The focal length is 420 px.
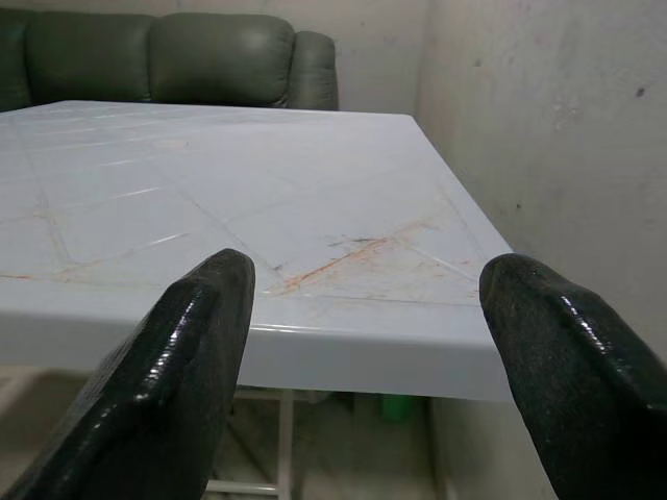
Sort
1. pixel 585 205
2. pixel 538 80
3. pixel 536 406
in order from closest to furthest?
pixel 536 406
pixel 585 205
pixel 538 80

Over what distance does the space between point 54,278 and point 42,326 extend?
0.108 ft

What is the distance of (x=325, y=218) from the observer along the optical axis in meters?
0.367

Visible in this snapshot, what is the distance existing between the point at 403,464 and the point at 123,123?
2.978 ft

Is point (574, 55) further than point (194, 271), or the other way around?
point (574, 55)

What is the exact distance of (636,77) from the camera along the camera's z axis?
0.391 metres

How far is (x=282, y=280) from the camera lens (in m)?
0.267

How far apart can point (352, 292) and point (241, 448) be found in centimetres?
87.3

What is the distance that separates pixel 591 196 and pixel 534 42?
0.988 ft

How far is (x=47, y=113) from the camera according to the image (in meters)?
0.786

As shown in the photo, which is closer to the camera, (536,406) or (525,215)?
(536,406)

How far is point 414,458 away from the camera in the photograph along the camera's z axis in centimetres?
97.8

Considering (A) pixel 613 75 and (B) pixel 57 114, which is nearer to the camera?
(A) pixel 613 75

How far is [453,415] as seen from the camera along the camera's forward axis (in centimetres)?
82.7

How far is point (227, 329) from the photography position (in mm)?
78

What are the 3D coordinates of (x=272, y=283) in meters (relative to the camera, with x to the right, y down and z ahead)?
(-0.039, 0.024, 0.263)

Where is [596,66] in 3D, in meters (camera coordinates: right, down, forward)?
(0.281, -0.191, 0.456)

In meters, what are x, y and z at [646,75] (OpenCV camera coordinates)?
(0.275, -0.149, 0.377)

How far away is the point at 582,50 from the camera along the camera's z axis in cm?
48.8

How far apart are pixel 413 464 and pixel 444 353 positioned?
34.20 inches

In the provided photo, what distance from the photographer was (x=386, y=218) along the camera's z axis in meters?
0.374

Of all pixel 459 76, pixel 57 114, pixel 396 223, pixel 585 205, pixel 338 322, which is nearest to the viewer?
pixel 338 322

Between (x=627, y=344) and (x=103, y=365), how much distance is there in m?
0.077
